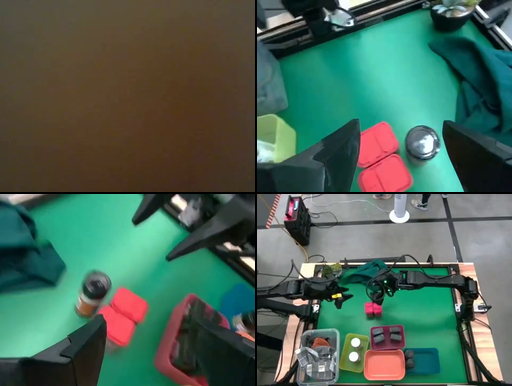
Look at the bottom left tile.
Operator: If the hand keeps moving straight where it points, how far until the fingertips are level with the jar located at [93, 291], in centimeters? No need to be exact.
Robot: 16 cm in the pointing direction.
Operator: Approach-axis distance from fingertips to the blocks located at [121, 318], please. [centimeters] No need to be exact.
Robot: Looks like 16 cm.
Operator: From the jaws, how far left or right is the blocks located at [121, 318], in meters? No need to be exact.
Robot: Something like 0.03 m left.
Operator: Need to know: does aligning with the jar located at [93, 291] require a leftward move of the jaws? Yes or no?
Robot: Yes
